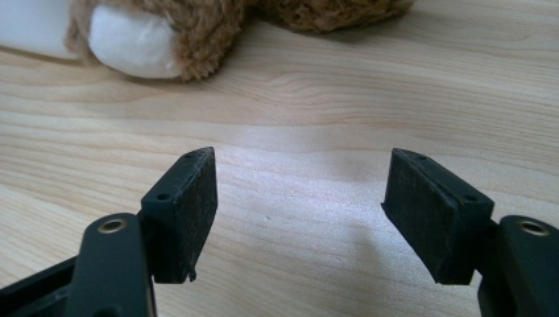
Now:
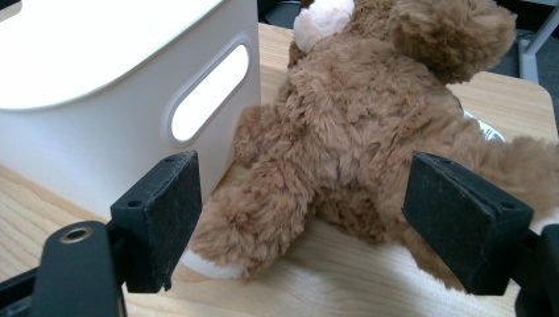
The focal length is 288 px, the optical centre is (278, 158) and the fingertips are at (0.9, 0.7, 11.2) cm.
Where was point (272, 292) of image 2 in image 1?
[225, 99]
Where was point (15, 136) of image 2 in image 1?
out of view
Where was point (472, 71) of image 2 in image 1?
out of view
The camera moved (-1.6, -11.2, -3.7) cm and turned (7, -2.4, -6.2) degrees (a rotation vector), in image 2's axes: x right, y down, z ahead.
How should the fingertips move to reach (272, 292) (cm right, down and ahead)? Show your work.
Same point in image 1: (225, 99)
Lens distortion: small
With the camera's turn undone = (225, 99) rotated by (-7, 2.4, 6.2) degrees = (243, 131)
Parallax in y = 131 - 292 = -161 px
Pixels from centre = 131 - 158 = -27 px
Depth = (focal length * move down - pixels from centre * move ahead) / parallax = (288 * (-11.2) - (-27) * (-3.7)) / (-161) = (-3225.6 - 99.9) / (-161) = -3325.5 / (-161) = 20.7 cm
Right of the camera = (x - centre x) * depth / focal length = (272 - 278) * 20.7 / 288 = -0.4 cm
Down from the camera = (y - centre y) * depth / focal length = (292 - 158) * 20.7 / 288 = 9.6 cm
Offset = (right, down, depth) - fingertips = (-0.4, 9.6, 20.7) - (0.9, 0.7, 11.2) = (-1.3, 8.9, 9.5) cm
Is that point where the fingertips would close? no
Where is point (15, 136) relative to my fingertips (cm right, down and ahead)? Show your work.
Same point in image 1: out of view, so can't triangulate
Depth by eye: about 13.0 cm
Right of the camera = (x - centre x) * depth / focal length = (15 - 278) * 13.0 / 288 = -11.9 cm
Down from the camera = (y - centre y) * depth / focal length = (136 - 158) * 13.0 / 288 = -1.0 cm
Offset = (right, down, depth) - fingertips = (-11.9, -1.0, 13.0) - (0.9, 0.7, 11.2) = (-12.8, -1.7, 1.8) cm
Is that point where the fingertips would close? no
